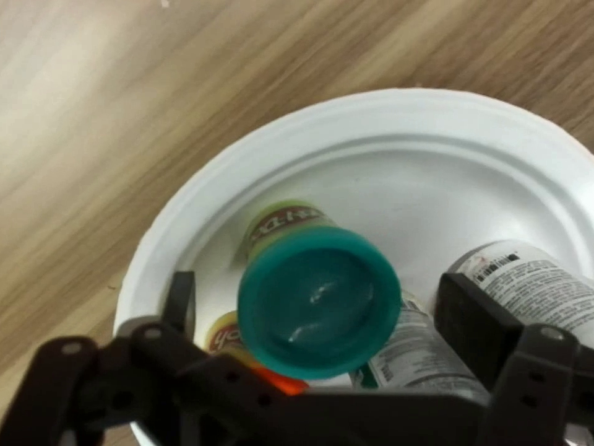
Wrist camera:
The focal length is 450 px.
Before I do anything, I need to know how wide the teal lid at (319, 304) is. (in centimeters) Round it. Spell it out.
five centimetres
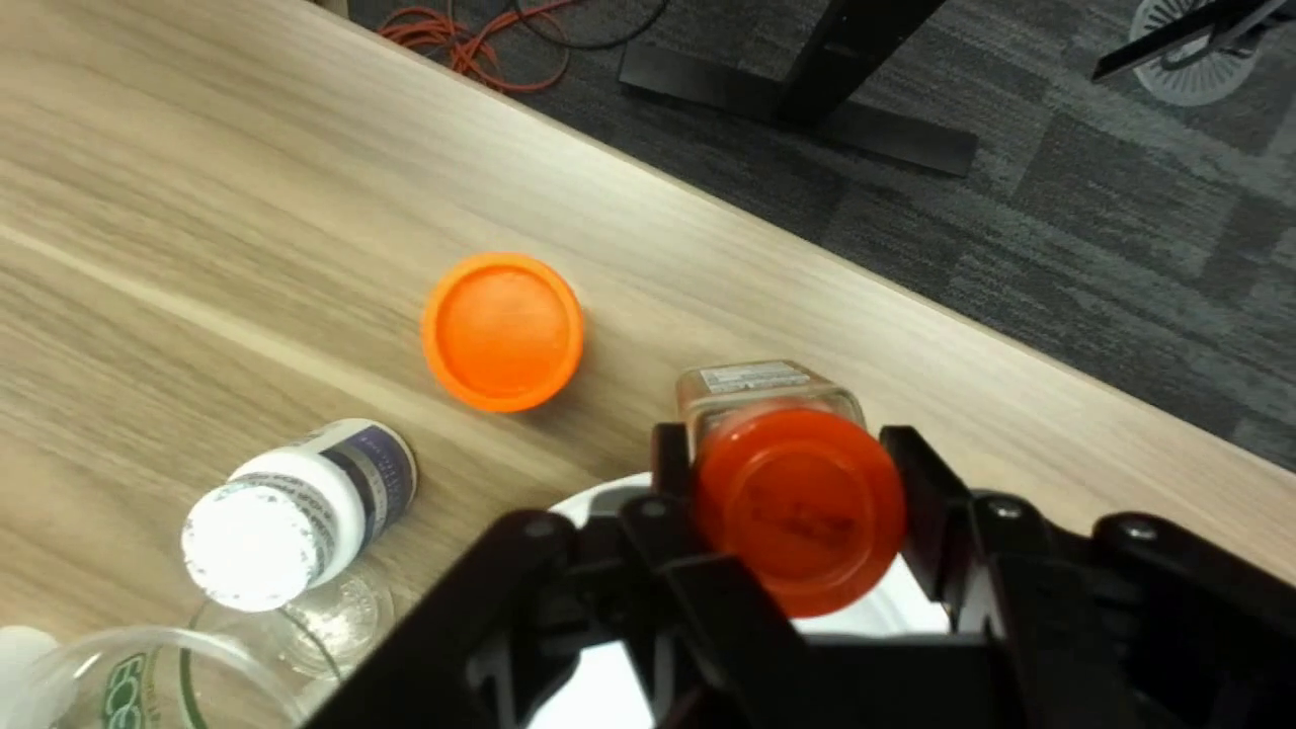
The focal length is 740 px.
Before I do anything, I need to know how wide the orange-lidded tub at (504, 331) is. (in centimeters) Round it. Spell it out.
five centimetres
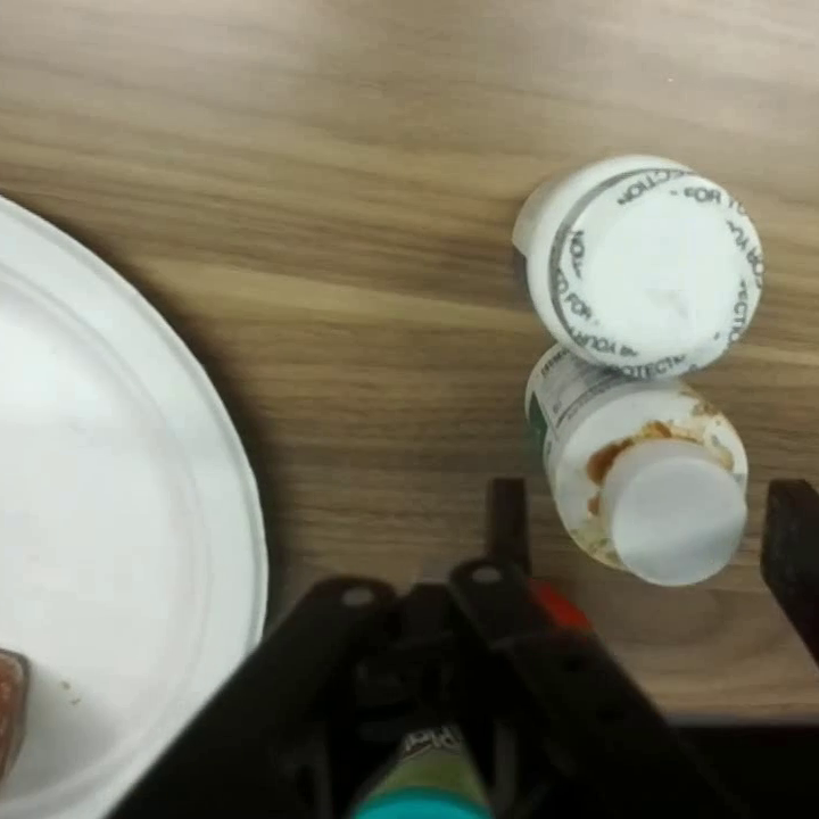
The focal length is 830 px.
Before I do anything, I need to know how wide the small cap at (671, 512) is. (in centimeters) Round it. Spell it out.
three centimetres
